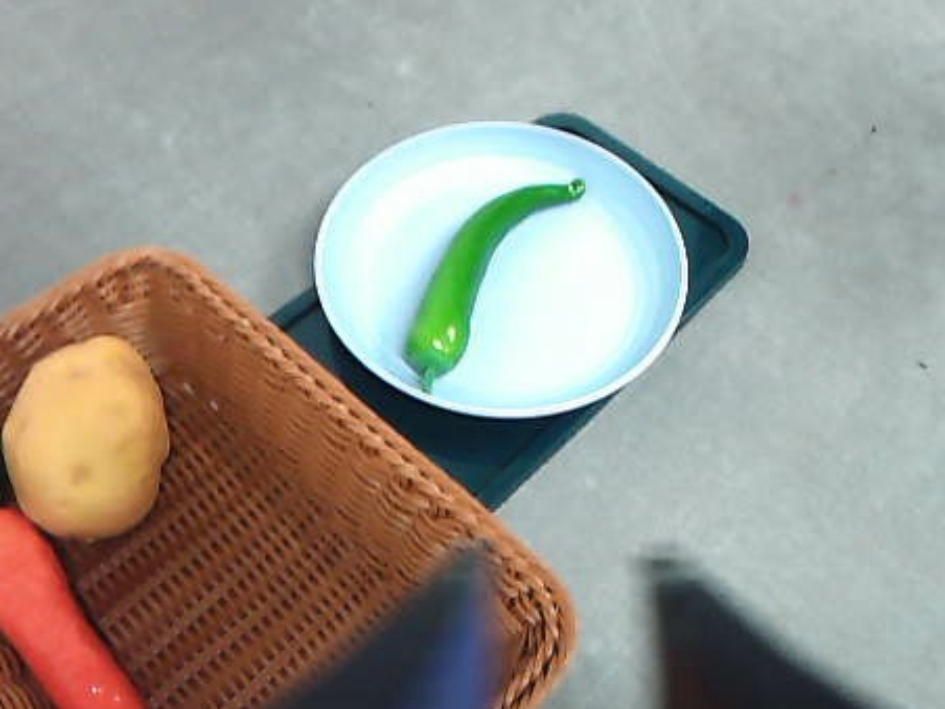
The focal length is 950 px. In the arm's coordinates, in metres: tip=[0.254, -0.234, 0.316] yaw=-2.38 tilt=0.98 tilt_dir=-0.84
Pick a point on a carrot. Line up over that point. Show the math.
Carrot: at (40, 603)
Spot straight below the gripper: below the image
Error right in the image ≈ -0.199 m
Error up in the image ≈ 0.096 m
Image right, in the arm's axes = (cos(yaw), sin(yaw)) = (cos(-2.38), sin(-2.38)) = (-0.724, -0.690)
Image up, in the arm's axes = (-sin(yaw), cos(yaw)) = (0.690, -0.724)
Move = error right * image right + error up * image up = -0.199 * (-0.724, -0.690) + 0.096 * (0.690, -0.724) = (0.210, 0.068) m
Target = tip + move = (0.254, -0.234) + (0.210, 0.068) = (0.464, -0.166) m
Distance to move = sqrt(0.210^2 + 0.068^2) = 0.221 m
Already lined up (within 0.02 m)? 0.221 >= 0.02, so no
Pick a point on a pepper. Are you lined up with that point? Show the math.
Pepper: at (473, 266)
Spot straight below the gripper: below the image
Error right in the image ≈ -0.038 m
Error up in the image ≈ 0.298 m
Image right, in the arm's axes = (cos(yaw), sin(yaw)) = (cos(-2.38), sin(-2.38)) = (-0.724, -0.690)
Image up, in the arm's axes = (-sin(yaw), cos(yaw)) = (0.690, -0.724)
Move = error right * image right + error up * image up = -0.038 * (-0.724, -0.690) + 0.298 * (0.690, -0.724) = (0.233, -0.190) m
Target = tip + move = (0.254, -0.234) + (0.233, -0.190) = (0.487, -0.424) m
Distance to move = sqrt(0.233^2 + (-0.190)^2) = 0.301 m
Lined up (within 0.02 m)? 0.301 >= 0.02, so no
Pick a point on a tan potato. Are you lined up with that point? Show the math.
Tan potato: at (84, 433)
Spot straight below the gripper: below the image
Error right in the image ≈ -0.189 m
Error up in the image ≈ 0.158 m
Image right, in the arm's axes = (cos(yaw), sin(yaw)) = (cos(-2.38), sin(-2.38)) = (-0.724, -0.690)
Image up, in the arm's axes = (-sin(yaw), cos(yaw)) = (0.690, -0.724)
Move = error right * image right + error up * image up = -0.189 * (-0.724, -0.690) + 0.158 * (0.690, -0.724) = (0.246, 0.016) m
Target = tip + move = (0.254, -0.234) + (0.246, 0.016) = (0.500, -0.218) m
Distance to move = sqrt(0.246^2 + 0.016^2) = 0.247 m
Lined up (within 0.02 m)? 0.247 >= 0.02, so no
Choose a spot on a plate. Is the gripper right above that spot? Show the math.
Plate: at (594, 300)
Spot straight below the gripper: below the image
Error right in the image ≈ 0.030 m
Error up in the image ≈ 0.295 m
Image right, in the arm's axes = (cos(yaw), sin(yaw)) = (cos(-2.38), sin(-2.38)) = (-0.724, -0.690)
Image up, in the arm's axes = (-sin(yaw), cos(yaw)) = (0.690, -0.724)
Move = error right * image right + error up * image up = 0.030 * (-0.724, -0.690) + 0.295 * (0.690, -0.724) = (0.182, -0.234) m
Target = tip + move = (0.254, -0.234) + (0.182, -0.234) = (0.436, -0.468) m
Distance to move = sqrt(0.182^2 + (-0.234)^2) = 0.296 m
Lined up (within 0.02 m)? 0.296 >= 0.02, so no
